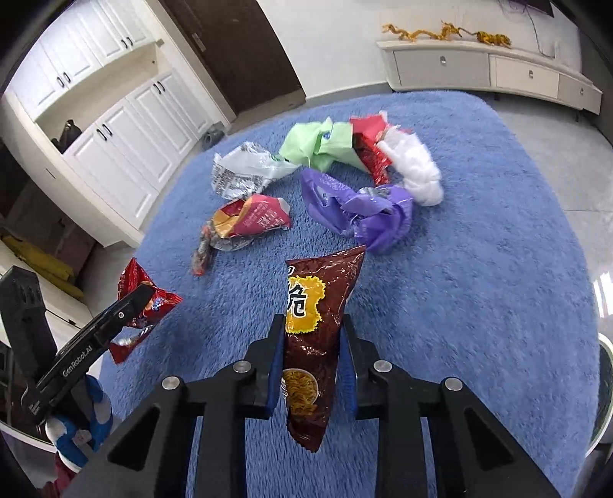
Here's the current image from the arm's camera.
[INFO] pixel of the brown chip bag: 318,307
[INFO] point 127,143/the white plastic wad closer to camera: the white plastic wad
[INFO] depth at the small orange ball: not found
